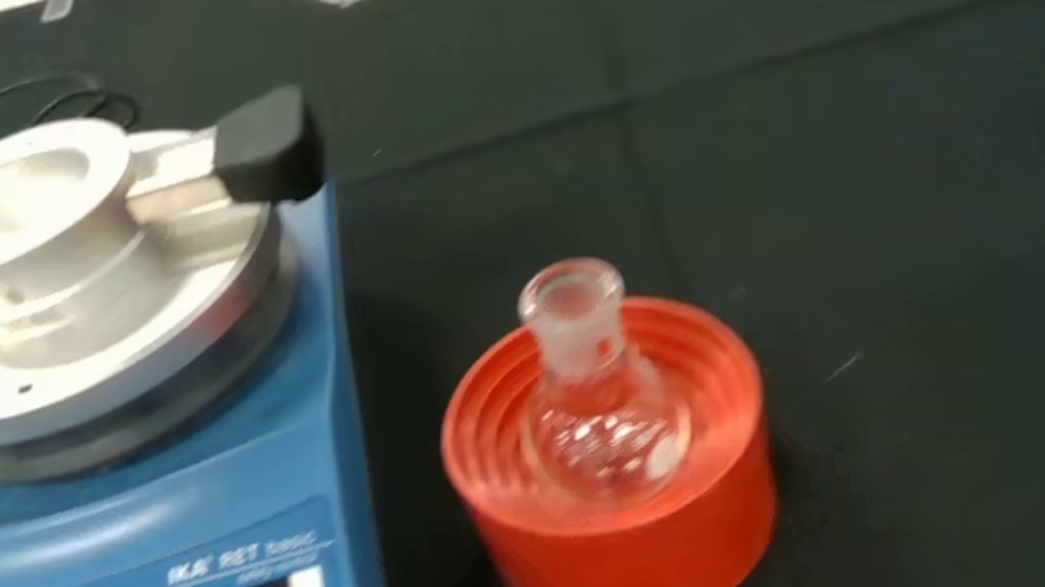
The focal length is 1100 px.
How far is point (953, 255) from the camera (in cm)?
40.1
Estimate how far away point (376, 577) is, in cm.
31.7
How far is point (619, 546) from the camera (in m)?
0.295
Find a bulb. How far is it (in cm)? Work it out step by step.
Position in the image: (607, 425)
Edge pixels: (603, 262), (606, 498)
Span in pixels = √((606 − 603)² + (498 − 262)²) = 236 px
Real span ≈ 6.8 cm
Distance from the camera = focal length × real span ÷ span in pixels = 1100 × 6.8 ÷ 236 = 31.7 cm
